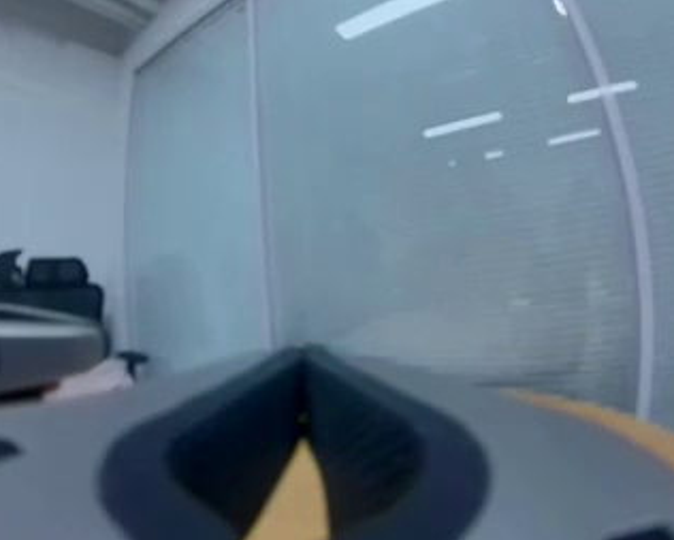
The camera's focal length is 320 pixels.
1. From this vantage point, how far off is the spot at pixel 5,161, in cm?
114.1 centimetres
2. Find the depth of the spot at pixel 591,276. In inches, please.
26.4 inches
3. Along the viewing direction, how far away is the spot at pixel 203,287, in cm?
133.4 centimetres
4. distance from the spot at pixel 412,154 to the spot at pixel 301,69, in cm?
53.3 centimetres
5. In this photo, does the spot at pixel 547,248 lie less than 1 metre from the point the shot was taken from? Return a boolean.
true
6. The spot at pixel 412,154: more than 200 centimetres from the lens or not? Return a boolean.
false
